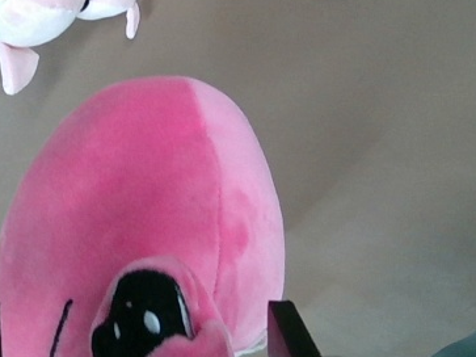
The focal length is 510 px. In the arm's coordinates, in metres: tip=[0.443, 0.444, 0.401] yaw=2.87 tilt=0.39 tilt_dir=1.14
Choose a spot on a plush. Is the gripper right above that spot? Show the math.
Plush: pixel (139, 259)
Going straight down, the gripper lands at: (133, 314)
Offset right in the image ≈ 0.000 m
Offset up in the image ≈ 0.009 m
Image right, in the arm's axes = (cos(yaw), sin(yaw)) = (cos(2.87), sin(2.87)) = (-0.963, 0.268)
Image up, in the arm's axes = (-sin(yaw), cos(yaw)) = (-0.268, -0.963)
Move = offset right * image right + offset up * image up = 0.000 * (-0.963, 0.268) + 0.009 * (-0.268, -0.963) = (-0.002, -0.009) m
Goal = tip + move = (0.443, 0.444) + (-0.002, -0.009) = (0.441, 0.435) m
Length of the move = sqrt((-0.002)^2 + (-0.009)^2) = 0.009 m
Lined up (within 0.02 m)? 0.009 < 0.02, so yes
